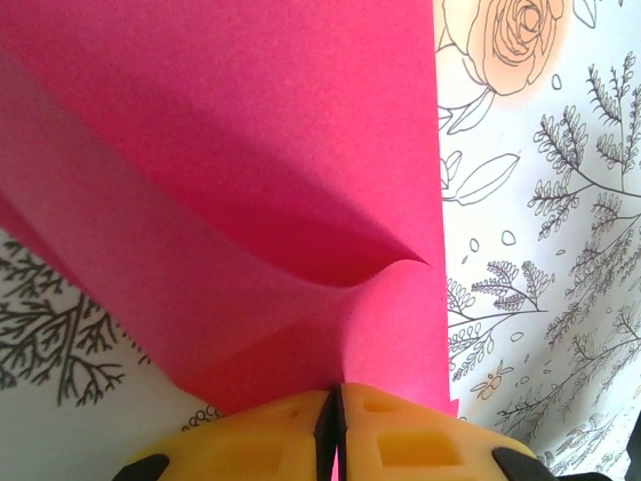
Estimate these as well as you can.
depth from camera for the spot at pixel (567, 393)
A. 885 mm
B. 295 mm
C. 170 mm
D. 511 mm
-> C. 170 mm
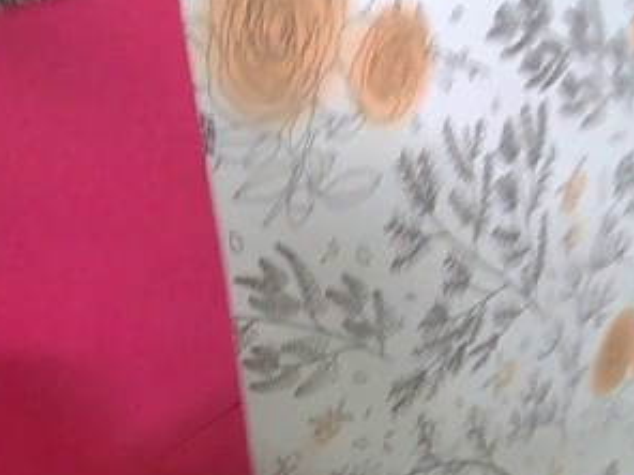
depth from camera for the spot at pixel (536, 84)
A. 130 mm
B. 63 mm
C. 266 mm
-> C. 266 mm
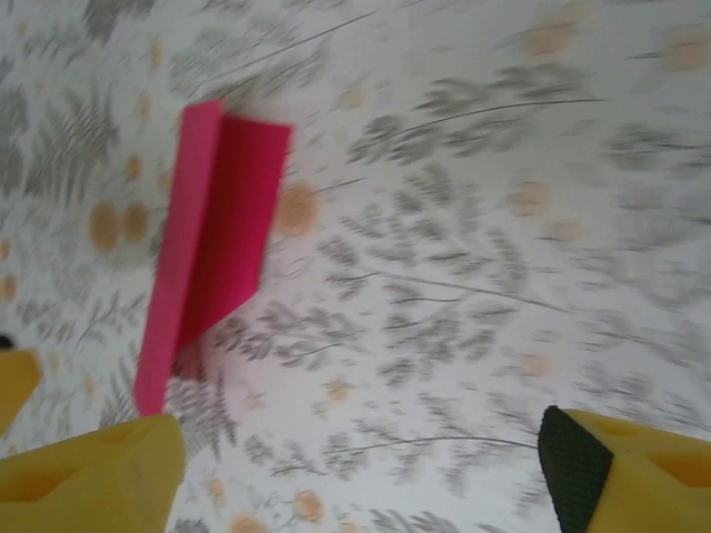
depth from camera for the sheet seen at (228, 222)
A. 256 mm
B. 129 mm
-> A. 256 mm
